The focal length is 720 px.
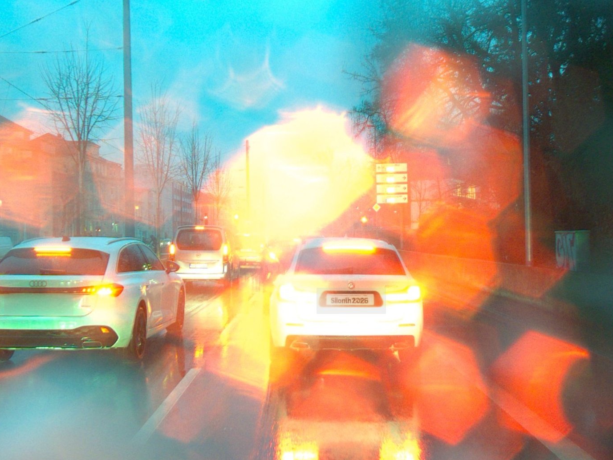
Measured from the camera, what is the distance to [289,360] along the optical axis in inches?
306

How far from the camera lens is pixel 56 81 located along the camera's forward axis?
18893 mm

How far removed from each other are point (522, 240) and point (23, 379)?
1590 cm

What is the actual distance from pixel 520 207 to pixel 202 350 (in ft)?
32.5

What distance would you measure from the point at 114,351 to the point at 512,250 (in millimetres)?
16650

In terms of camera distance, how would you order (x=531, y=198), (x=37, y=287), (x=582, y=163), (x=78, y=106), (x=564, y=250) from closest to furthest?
(x=37, y=287) < (x=582, y=163) < (x=564, y=250) < (x=531, y=198) < (x=78, y=106)

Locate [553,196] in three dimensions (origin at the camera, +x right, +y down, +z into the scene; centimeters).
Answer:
(654, -84, 1893)

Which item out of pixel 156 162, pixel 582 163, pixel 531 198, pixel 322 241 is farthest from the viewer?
pixel 156 162

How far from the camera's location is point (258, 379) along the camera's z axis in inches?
302

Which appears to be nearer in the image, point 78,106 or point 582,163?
point 582,163

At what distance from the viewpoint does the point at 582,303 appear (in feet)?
40.1

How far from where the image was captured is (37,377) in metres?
7.50

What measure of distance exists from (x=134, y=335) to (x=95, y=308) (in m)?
0.56

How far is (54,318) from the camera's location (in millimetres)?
7638

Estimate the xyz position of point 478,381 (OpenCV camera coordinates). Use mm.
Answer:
(1848, 1553, 7661)

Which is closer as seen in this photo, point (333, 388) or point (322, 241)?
point (333, 388)

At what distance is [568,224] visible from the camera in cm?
1882

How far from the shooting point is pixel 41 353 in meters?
7.61

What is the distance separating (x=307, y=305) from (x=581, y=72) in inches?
325

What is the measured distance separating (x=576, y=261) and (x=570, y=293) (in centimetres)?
269

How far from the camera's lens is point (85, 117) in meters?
19.0

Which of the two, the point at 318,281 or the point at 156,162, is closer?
the point at 318,281

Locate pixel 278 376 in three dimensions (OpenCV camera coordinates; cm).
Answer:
(-30, 150, 773)
